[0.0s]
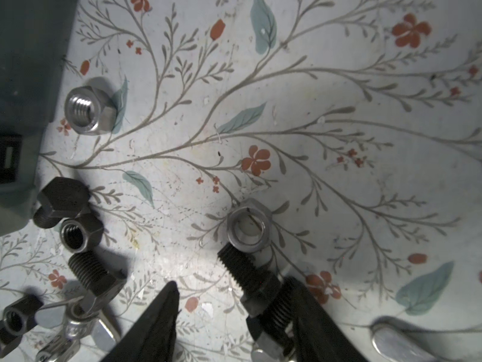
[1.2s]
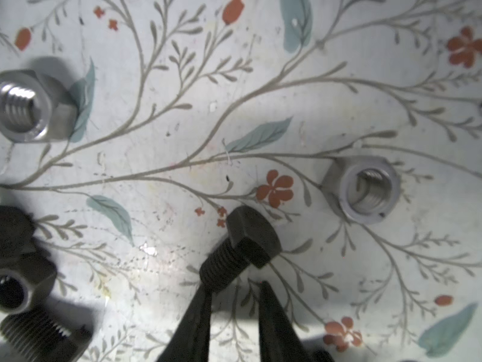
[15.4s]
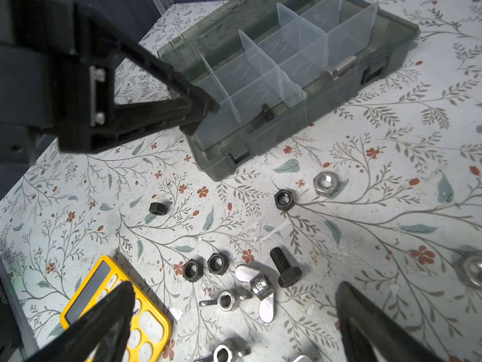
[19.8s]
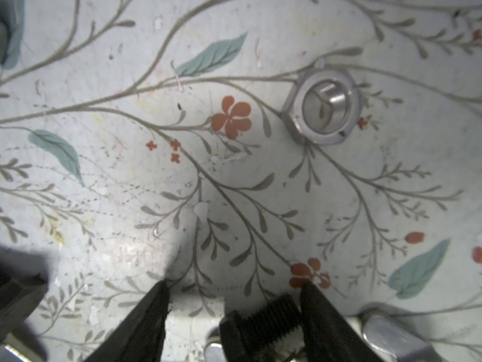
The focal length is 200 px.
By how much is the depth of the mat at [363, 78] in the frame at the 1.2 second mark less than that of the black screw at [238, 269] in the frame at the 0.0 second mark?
2.5 cm.
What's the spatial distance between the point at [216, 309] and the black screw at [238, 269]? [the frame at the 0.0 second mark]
4.0 cm.
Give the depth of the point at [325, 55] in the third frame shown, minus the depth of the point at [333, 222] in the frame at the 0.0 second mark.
17.0 cm.
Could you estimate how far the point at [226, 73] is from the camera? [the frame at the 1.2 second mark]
8.1 cm.
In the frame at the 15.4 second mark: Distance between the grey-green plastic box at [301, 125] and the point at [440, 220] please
16.6 cm.
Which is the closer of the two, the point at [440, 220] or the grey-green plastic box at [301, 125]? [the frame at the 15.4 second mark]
The point at [440, 220].
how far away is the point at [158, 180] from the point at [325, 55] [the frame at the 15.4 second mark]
29.9 cm.
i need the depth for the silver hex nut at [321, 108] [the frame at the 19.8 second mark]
8.1 cm.
